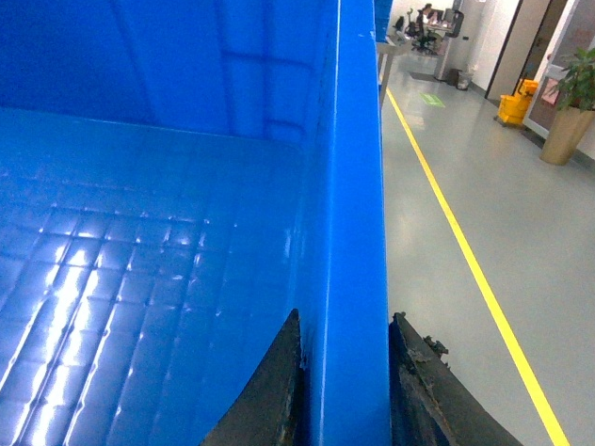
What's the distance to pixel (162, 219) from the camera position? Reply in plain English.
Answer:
Somewhere near 10.7 inches.
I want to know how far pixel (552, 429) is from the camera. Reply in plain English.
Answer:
I'd say 46.9 inches.
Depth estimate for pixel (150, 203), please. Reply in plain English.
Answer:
It's about 10.9 inches away.
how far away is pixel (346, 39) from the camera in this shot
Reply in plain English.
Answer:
The camera is 5.9 inches from pixel (346, 39).
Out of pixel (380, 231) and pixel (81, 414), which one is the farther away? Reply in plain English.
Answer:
My answer is pixel (81, 414).
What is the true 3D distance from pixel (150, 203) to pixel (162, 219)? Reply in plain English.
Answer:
I'd say 0.7 inches.
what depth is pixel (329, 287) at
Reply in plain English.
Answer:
3.3 inches or so.
